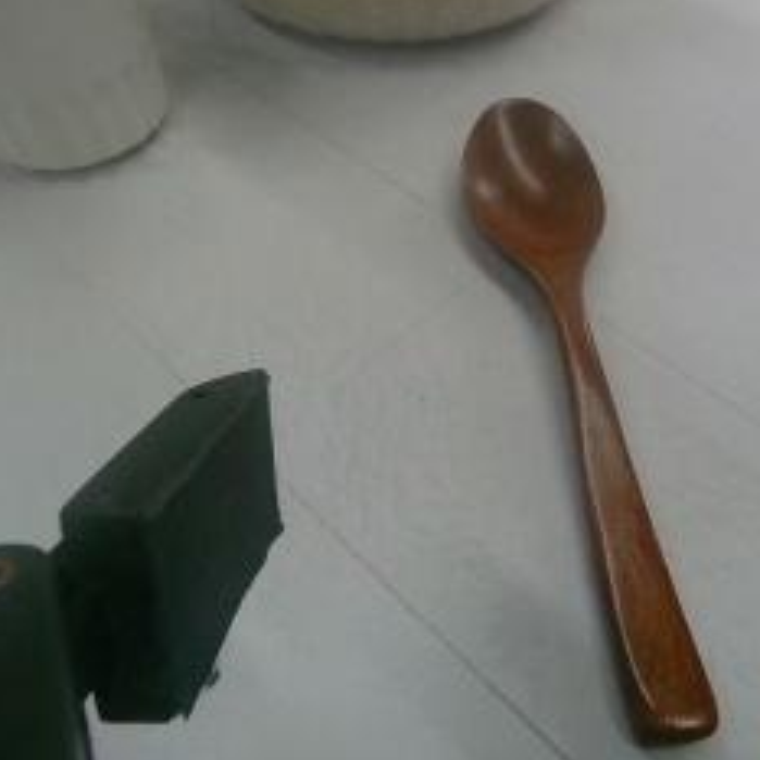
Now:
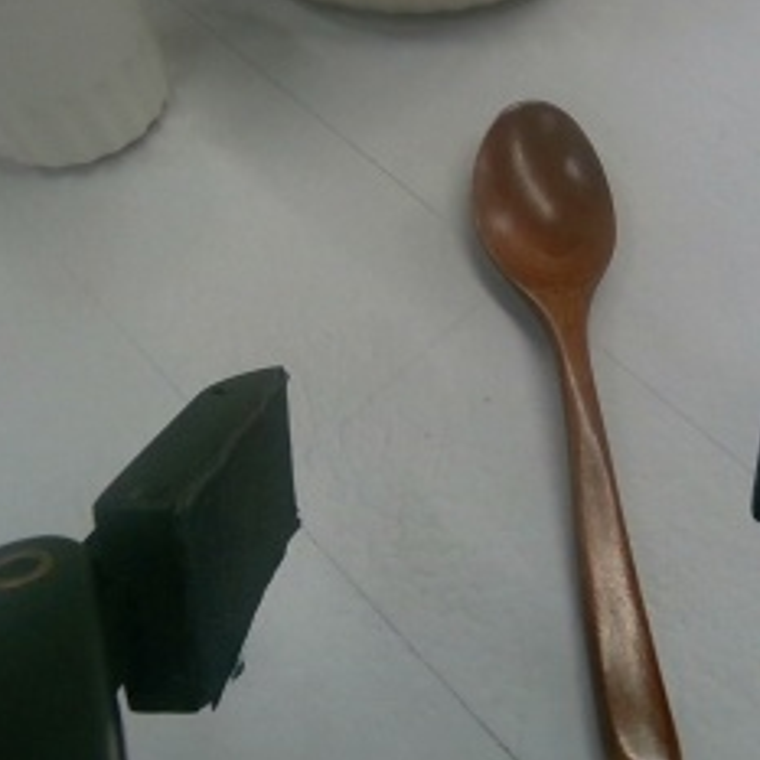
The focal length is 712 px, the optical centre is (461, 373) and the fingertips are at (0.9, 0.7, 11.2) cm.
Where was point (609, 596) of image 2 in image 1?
[623, 547]
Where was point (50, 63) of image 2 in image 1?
[55, 56]
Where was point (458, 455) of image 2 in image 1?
[455, 416]
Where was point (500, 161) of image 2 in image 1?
[489, 145]
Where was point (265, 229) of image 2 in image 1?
[259, 222]
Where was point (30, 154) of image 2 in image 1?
[31, 157]
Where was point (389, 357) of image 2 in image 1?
[382, 328]
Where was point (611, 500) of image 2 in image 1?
[619, 453]
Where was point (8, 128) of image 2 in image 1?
[11, 128]
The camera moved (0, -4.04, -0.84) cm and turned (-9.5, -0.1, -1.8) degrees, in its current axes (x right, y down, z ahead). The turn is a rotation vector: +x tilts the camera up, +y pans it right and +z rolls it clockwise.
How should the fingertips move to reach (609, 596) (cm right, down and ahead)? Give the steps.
In image 1: (623, 547)
Lens distortion: small
With the camera's turn undone = (623, 547) rotated by (9.5, 0.1, 1.8) degrees = (616, 431)
Shift in y = 431 - 596 = -165 px
Pixels from centre = 431 - 373 = 58 px
Depth = (focal length * move down - pixels from centre * move ahead) / shift = (712 * (-4.04) - 58 * (-0.84)) / (-165) = (-2876.48 - (-48.72)) / (-165) = -2827.76 / (-165) = 17.1 cm
Right of the camera = (x - centre x) * depth / focal length = (609 - 461) * 17.1 / 712 = 3.6 cm
Down from the camera = (y - centre y) * depth / focal length = (596 - 373) * 17.1 / 712 = 5.4 cm
From the fingertips = (right, down, depth) - fingertips = (3.6, 5.4, 17.1) - (0.9, 0.7, 11.2) = (2.7, 4.7, 5.9) cm
Would closing now pinch that exact spot? no
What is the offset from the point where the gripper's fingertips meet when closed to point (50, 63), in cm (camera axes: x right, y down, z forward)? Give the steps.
In image 1: (55, 56)
Lens distortion: small
With the camera's turn undone = (55, 56) rotated by (9.5, 0.1, 1.8) degrees = (30, -112)
Shift in y = -112 - 63 = -175 px
Pixels from centre = -112 - 373 = -485 px
Depth = (focal length * move down - pixels from centre * move ahead) / shift = (712 * (-4.04) - (-485) * (-0.84)) / (-175) = (-2876.48 - 407.4) / (-175) = -3283.88 / (-175) = 18.8 cm
Right of the camera ~ -11.0 cm
Down from the camera ~ -8.3 cm
From the fingertips = (right, down, depth) - fingertips = (-11.0, -8.3, 18.8) - (0.9, 0.7, 11.2) = (-11.9, -9.0, 7.6) cm
Would closing now pinch that exact spot? no
